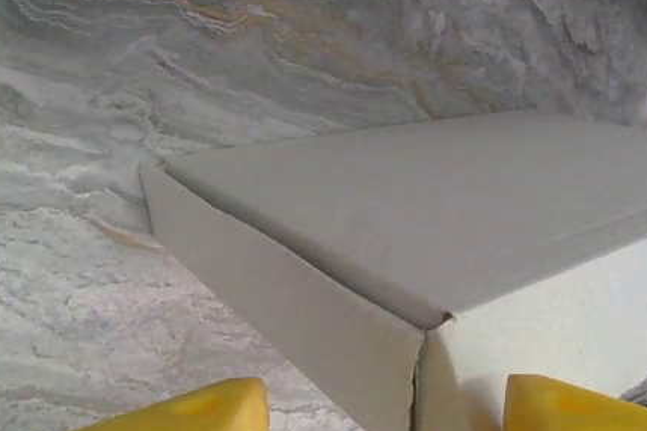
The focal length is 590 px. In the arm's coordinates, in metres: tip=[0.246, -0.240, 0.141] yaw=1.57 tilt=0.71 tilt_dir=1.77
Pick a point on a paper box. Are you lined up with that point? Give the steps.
Paper box: at (423, 261)
Going straight down, the gripper lands at: (124, 201)
Gap right in the picture: about 0.023 m
Gap up in the picture: about 0.013 m (as if seen from straight overhead; perspective puts the point's pixel below the landing spot)
Picture right, in the arm's axes = (cos(yaw), sin(yaw)) = (cos(1.57), sin(1.57)) = (0.001, 1.000)
Picture up, in the arm's axes = (-sin(yaw), cos(yaw)) = (-1.000, 0.001)
Move = gap right * picture right + gap up * picture up = 0.023 * (0.001, 1.000) + 0.013 * (-1.000, 0.001) = (-0.013, 0.023) m
Goal = tip + move = (0.246, -0.240) + (-0.013, 0.023) = (0.233, -0.217) m
Length of the move = sqrt((-0.013)^2 + 0.023^2) = 0.026 m
Lined up (within 0.02 m)? 0.026 >= 0.02, so no
